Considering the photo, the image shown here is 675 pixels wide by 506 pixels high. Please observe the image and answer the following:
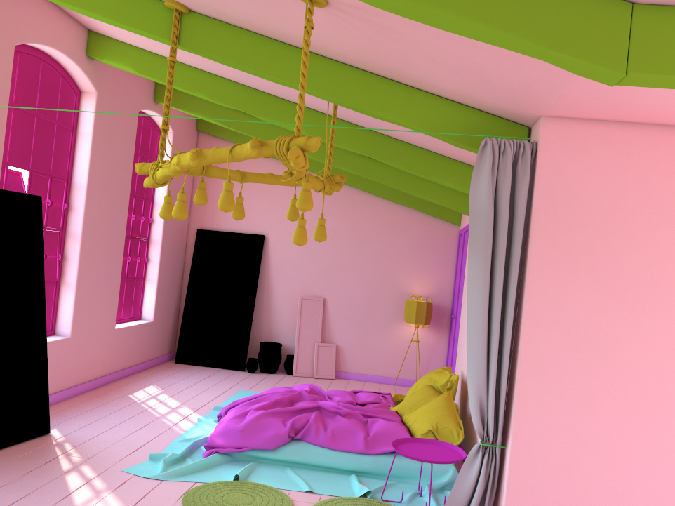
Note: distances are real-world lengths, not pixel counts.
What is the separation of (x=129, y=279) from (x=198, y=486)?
15.7 ft

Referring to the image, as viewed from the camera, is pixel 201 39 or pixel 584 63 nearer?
pixel 584 63

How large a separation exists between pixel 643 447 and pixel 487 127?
7.64 ft

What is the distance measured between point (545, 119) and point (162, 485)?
153 inches

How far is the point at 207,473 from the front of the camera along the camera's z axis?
5.18 m

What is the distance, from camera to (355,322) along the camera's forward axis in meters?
10.1

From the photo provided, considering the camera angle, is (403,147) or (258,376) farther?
(258,376)

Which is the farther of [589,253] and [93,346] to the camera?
[93,346]

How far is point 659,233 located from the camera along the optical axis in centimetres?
390

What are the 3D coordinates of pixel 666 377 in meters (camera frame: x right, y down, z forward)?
(2.06, 0.78, 3.87)

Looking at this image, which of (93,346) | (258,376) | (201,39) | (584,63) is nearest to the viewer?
(584,63)

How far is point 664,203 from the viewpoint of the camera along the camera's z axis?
391 centimetres

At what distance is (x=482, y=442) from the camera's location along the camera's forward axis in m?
4.16

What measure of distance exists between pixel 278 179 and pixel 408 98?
44.5 inches

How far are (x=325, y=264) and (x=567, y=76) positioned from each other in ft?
23.6

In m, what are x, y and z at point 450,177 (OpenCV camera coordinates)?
(1.15, -0.78, 6.37)

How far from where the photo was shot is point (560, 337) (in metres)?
3.95

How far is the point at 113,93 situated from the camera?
24.8 feet

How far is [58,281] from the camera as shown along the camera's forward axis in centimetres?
712

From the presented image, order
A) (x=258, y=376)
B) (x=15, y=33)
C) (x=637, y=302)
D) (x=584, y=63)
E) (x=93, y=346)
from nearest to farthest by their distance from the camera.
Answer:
(x=584, y=63) → (x=637, y=302) → (x=15, y=33) → (x=93, y=346) → (x=258, y=376)

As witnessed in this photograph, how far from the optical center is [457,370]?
793 centimetres

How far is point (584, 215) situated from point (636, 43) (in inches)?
70.2

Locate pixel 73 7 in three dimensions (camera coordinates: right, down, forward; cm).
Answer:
(-201, -186, 476)
